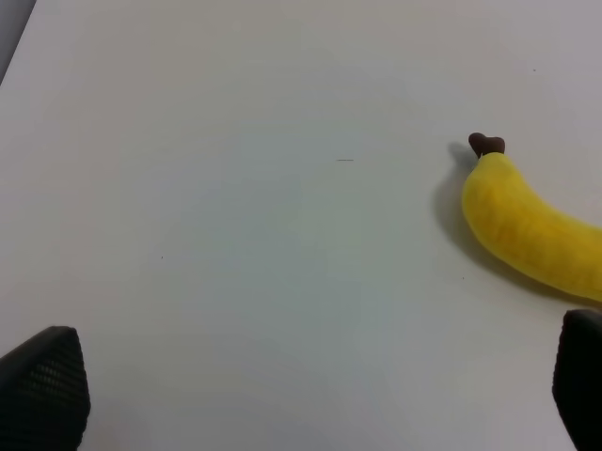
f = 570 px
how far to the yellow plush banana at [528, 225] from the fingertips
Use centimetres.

29 cm

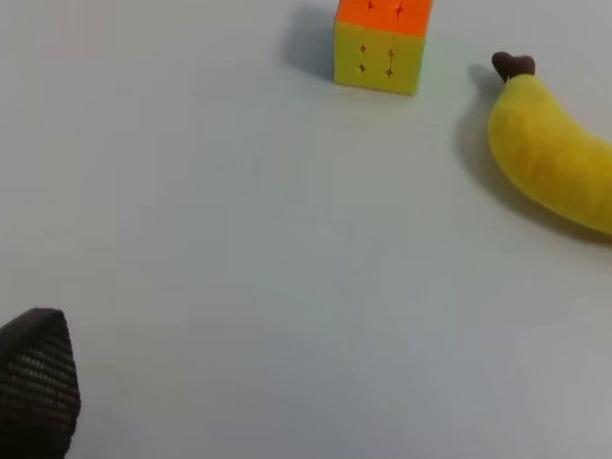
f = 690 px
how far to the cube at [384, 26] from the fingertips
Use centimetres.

31 cm

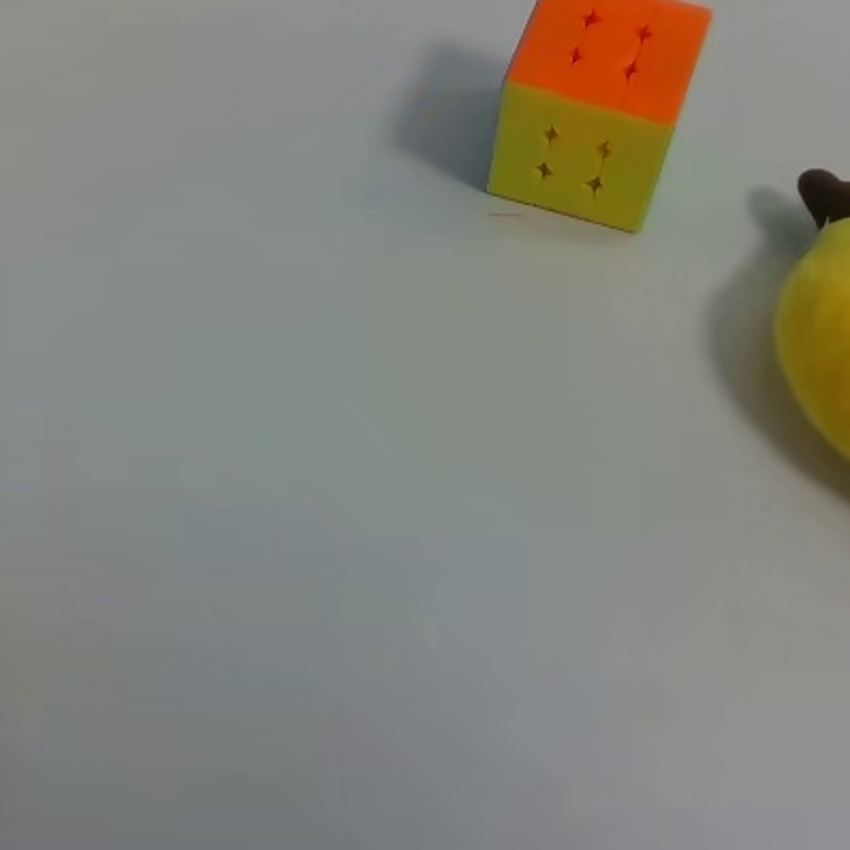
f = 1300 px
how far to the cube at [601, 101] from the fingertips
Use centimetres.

32 cm

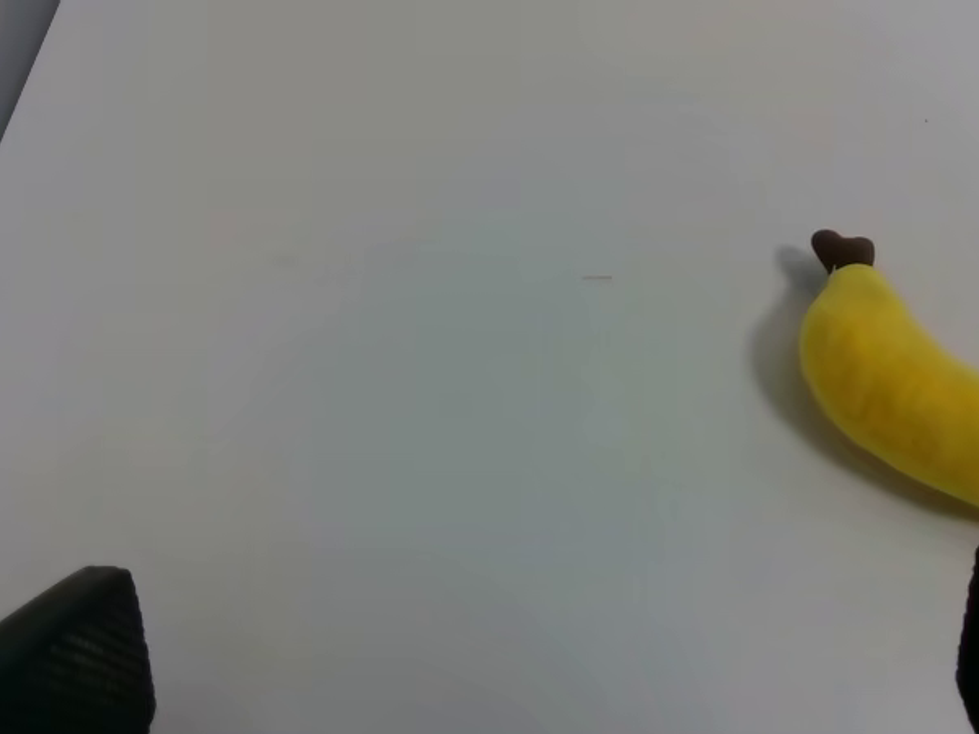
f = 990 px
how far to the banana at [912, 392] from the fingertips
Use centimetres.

29 cm

